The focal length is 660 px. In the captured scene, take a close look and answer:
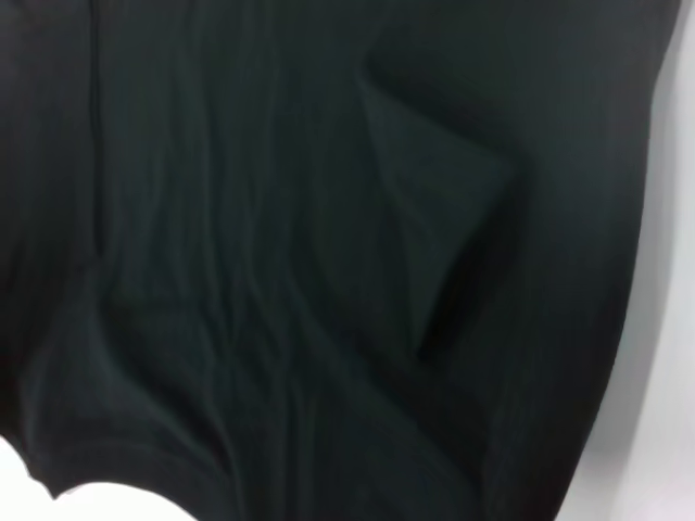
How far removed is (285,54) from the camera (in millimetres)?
330

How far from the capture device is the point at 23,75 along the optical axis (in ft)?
1.559

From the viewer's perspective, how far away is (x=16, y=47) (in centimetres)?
48.5

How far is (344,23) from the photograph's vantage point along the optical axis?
1.030 feet

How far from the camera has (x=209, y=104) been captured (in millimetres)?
357

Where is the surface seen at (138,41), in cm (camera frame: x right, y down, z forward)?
(-12.9, -13.2, 39.6)

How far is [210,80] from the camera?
0.357 meters

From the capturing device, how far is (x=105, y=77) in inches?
16.42

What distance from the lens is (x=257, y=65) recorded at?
0.339 metres

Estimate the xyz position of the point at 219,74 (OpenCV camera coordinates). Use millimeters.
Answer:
(-72, -101, 354)

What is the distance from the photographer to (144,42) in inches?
15.43
